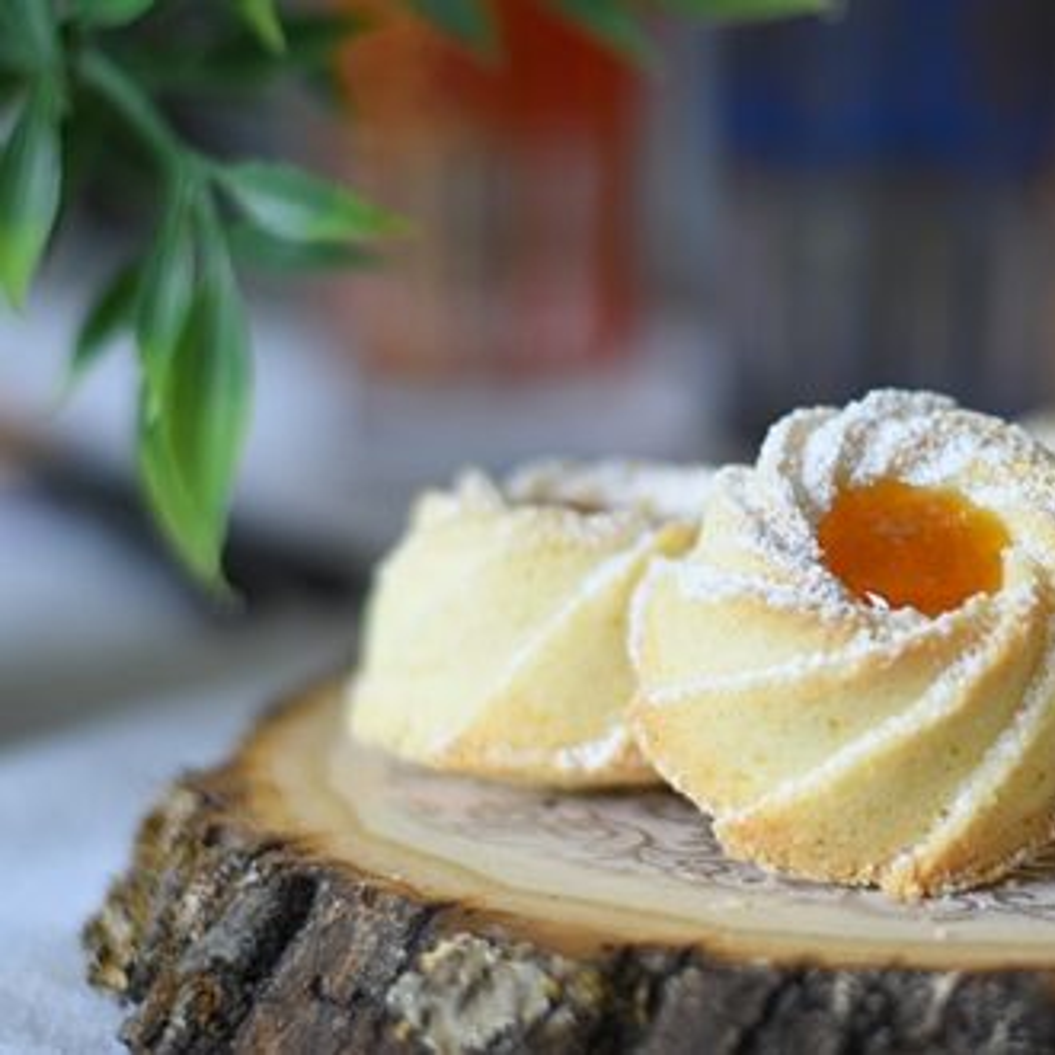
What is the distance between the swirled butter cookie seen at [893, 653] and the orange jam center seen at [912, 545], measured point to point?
25 millimetres
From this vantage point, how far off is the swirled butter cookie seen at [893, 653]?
357 millimetres
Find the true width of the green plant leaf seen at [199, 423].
10 millimetres
